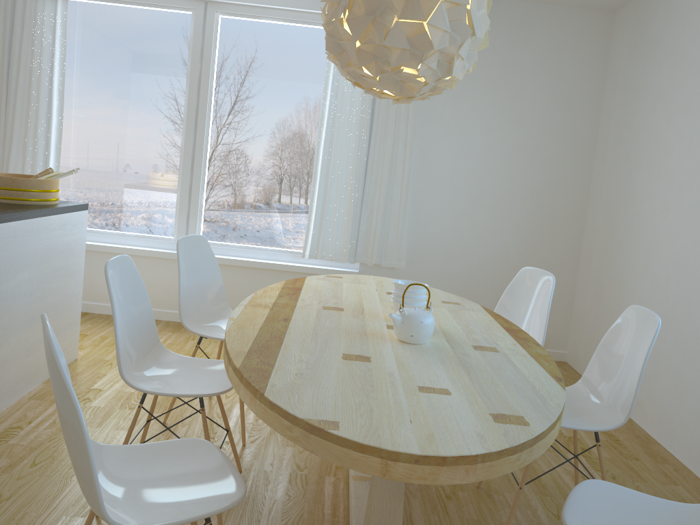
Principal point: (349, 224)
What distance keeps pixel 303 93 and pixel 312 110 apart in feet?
0.48

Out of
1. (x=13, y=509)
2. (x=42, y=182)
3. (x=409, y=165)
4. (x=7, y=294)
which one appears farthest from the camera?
(x=409, y=165)

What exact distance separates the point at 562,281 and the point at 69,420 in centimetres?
409

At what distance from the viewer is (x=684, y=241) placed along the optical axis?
3.31 m

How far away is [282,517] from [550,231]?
319 centimetres

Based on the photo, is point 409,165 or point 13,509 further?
point 409,165

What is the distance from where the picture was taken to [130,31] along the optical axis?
4610mm

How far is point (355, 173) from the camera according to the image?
4507mm

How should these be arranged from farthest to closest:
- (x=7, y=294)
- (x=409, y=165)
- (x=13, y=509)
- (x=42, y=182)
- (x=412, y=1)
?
(x=409, y=165) > (x=42, y=182) > (x=7, y=294) > (x=13, y=509) > (x=412, y=1)

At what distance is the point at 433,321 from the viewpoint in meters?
2.15

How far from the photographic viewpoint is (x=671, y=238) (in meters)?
3.44

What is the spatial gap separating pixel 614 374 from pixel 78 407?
2013mm

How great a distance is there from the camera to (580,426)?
223cm

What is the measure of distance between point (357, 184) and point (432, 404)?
3.04 meters

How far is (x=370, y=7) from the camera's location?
80.0 inches

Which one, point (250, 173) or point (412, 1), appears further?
point (250, 173)

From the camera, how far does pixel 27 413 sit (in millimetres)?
2885

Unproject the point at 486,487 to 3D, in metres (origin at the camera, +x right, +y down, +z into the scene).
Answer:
(0.60, 1.15, 2.65)

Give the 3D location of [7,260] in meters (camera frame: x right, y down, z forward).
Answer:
(-1.57, 0.16, 2.78)

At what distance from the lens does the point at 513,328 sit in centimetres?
254

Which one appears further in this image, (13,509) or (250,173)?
(250,173)

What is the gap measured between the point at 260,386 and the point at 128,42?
3822 millimetres

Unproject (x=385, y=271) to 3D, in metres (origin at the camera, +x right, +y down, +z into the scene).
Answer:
(0.27, 0.37, 4.70)
